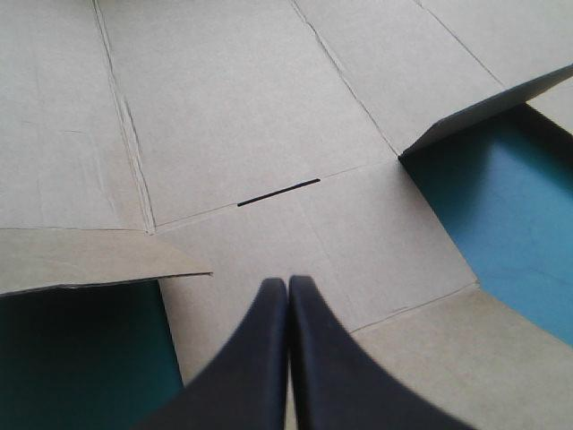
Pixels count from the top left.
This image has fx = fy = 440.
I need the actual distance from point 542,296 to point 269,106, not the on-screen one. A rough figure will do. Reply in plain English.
That's roughly 22 cm.
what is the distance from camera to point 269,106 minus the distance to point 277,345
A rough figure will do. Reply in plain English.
Estimated 26 cm.
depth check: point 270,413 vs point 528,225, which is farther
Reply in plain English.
Point 528,225 is the more distant one.
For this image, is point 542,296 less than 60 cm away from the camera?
Yes.
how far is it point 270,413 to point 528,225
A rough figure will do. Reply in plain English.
About 28 cm, straight-line.
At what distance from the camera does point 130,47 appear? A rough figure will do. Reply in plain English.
Depth: 38 cm.
